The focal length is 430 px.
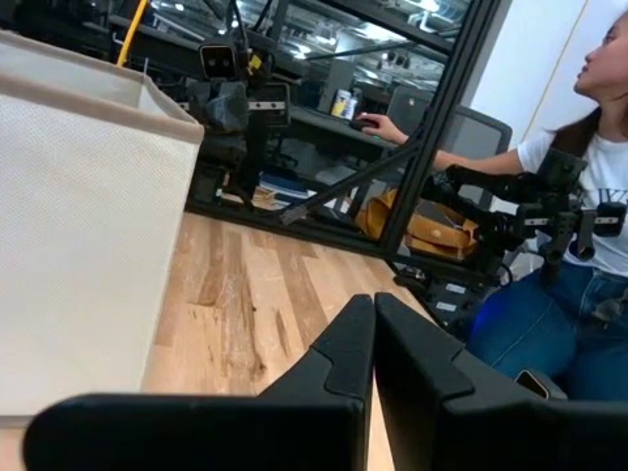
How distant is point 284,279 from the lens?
53.7 cm

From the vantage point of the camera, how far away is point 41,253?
0.748 feet

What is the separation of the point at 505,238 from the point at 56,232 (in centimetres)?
84.2

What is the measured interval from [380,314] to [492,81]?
2.848 metres

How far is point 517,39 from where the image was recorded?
8.147 feet

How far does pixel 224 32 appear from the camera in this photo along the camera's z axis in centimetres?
55.5

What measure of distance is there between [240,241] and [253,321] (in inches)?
7.83

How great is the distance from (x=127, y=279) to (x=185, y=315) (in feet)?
0.503

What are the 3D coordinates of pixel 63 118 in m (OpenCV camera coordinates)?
(-0.121, -0.056, 0.206)

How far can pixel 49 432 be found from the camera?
3.7cm

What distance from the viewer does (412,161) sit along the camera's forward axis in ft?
2.468

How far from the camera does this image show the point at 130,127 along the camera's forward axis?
0.221 m

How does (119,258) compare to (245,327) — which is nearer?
(119,258)

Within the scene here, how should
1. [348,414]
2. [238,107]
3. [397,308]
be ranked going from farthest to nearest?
[238,107] > [397,308] > [348,414]

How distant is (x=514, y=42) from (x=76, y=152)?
2.849 m

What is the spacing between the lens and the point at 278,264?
0.572 metres

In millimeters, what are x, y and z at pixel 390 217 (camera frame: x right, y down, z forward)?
(142, -32, 784)

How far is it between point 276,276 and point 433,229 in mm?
499

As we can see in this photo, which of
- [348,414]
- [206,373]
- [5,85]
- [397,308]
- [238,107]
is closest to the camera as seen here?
[348,414]

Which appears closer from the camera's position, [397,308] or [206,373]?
[397,308]

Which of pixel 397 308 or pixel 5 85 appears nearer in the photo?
pixel 397 308

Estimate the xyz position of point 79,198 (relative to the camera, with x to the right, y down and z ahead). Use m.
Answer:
(-0.124, -0.020, 0.225)

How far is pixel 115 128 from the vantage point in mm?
219
